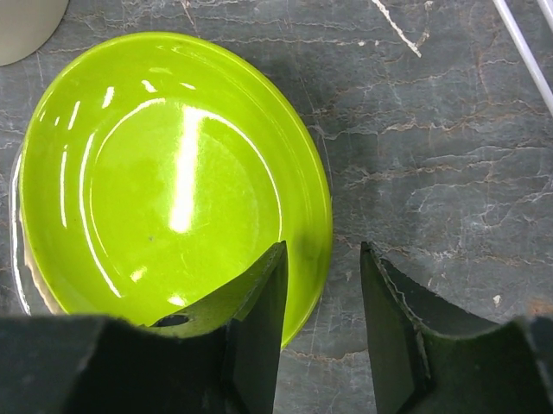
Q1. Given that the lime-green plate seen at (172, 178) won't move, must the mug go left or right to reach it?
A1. right

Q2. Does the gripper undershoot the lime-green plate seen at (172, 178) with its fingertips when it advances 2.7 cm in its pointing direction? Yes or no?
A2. yes

